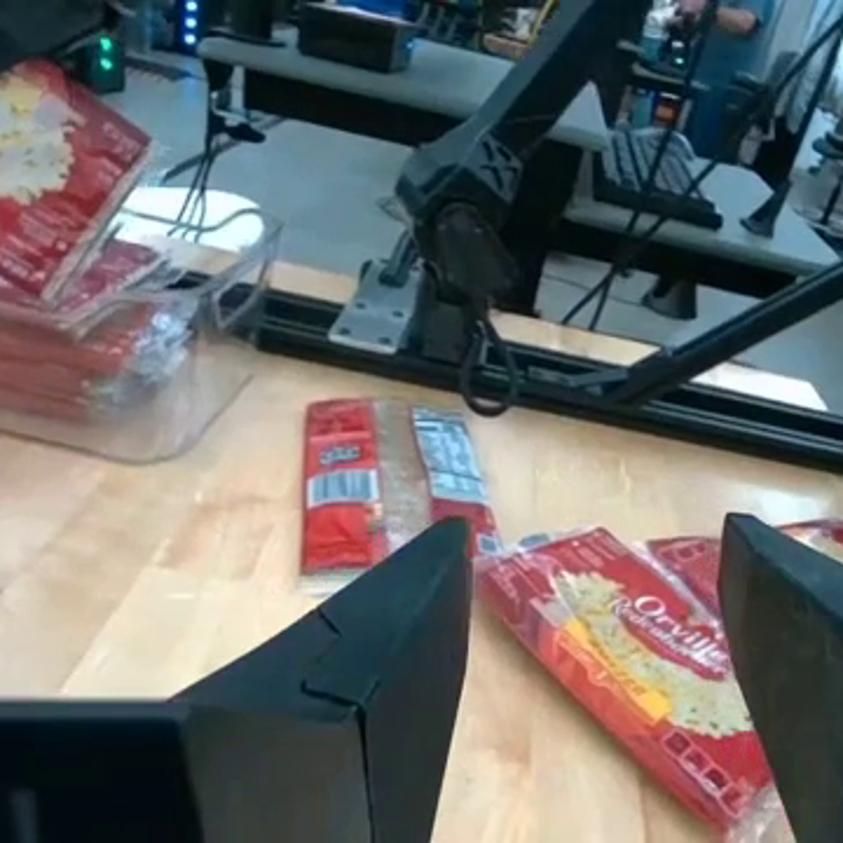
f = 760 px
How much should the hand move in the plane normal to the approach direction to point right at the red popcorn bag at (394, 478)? left by 8.7 cm; down by 11.8 cm
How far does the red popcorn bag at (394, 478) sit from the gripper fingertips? 33.1 cm
